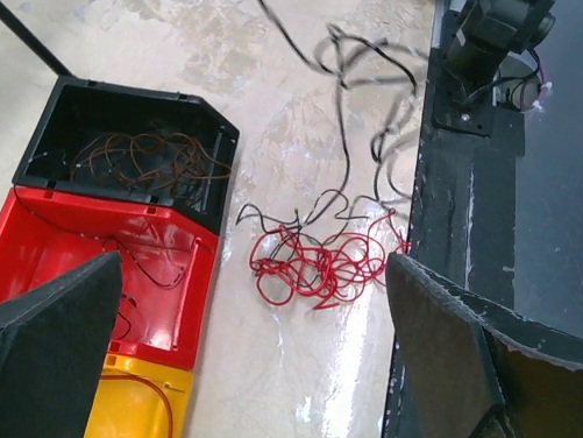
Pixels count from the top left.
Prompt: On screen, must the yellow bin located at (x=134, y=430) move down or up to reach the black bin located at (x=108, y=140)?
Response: Up

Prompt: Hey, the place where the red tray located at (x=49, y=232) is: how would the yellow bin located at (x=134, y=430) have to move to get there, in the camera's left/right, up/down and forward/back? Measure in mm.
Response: 100 millimeters to the left, 159 millimeters up, 60 millimeters forward

